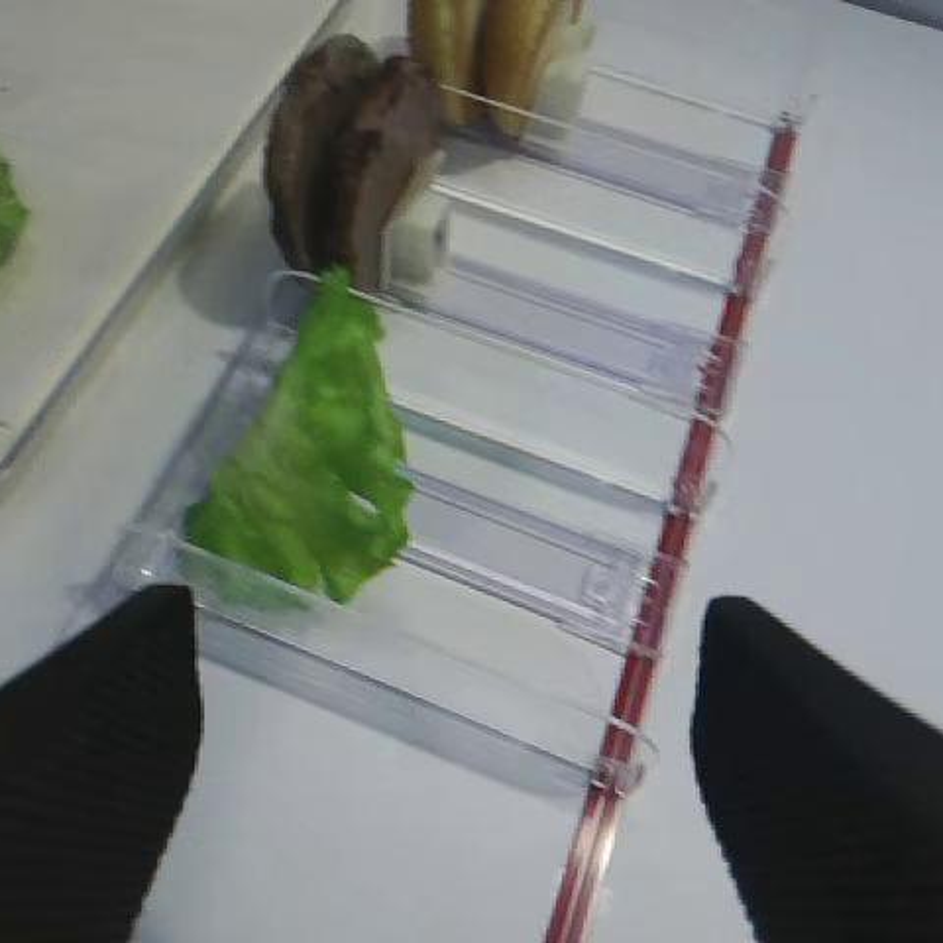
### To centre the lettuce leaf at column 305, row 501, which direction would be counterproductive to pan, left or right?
Right

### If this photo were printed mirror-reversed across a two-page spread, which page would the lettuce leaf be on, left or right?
Right

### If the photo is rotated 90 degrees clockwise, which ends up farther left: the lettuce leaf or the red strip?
The red strip

